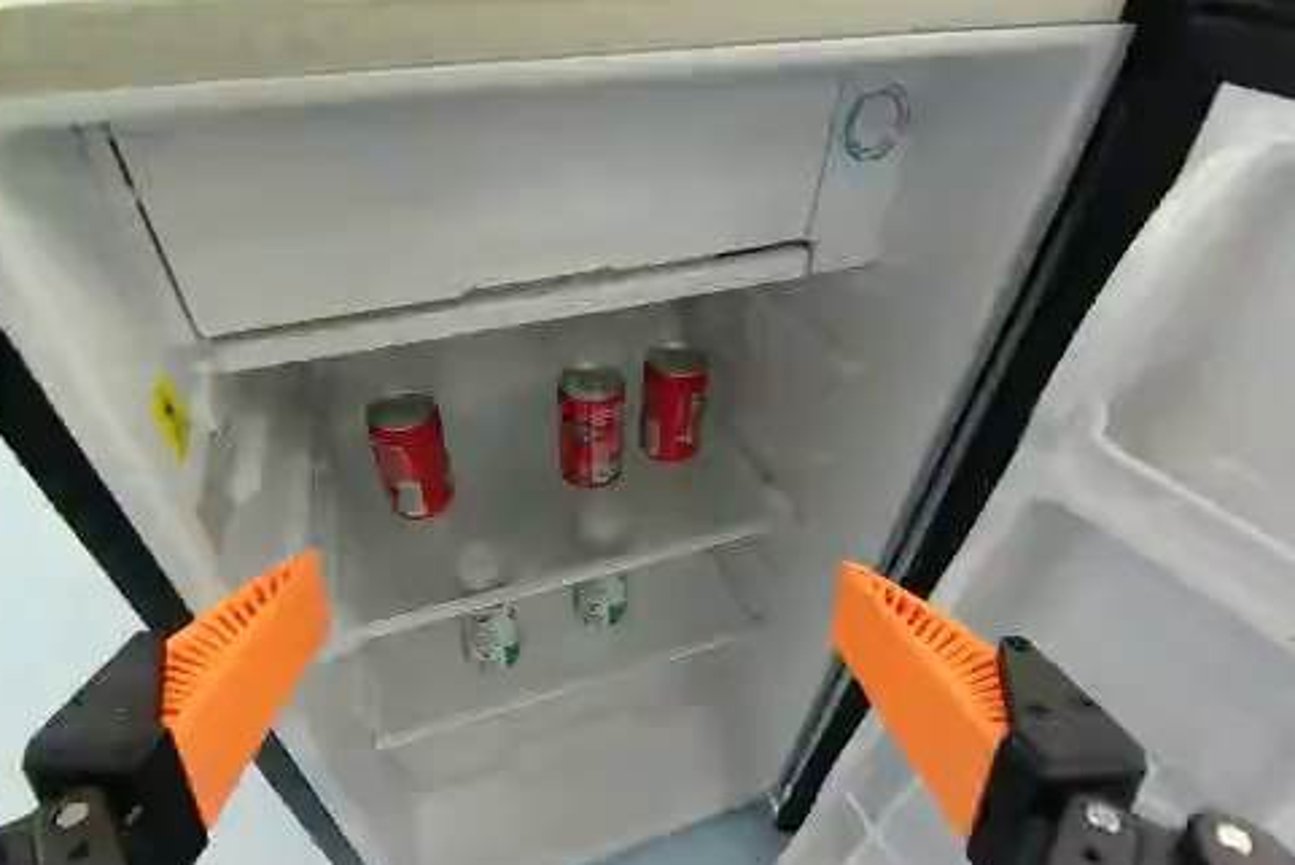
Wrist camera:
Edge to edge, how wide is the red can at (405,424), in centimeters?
5.4 cm
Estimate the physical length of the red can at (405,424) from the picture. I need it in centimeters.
10.6 cm
